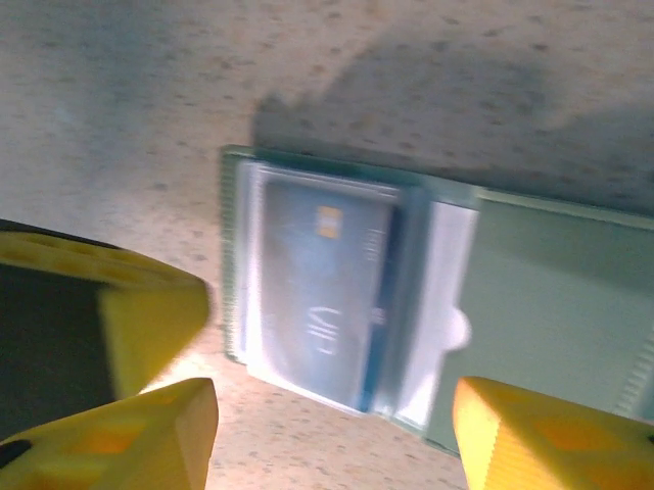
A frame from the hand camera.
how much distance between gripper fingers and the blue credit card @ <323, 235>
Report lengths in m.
0.067m.
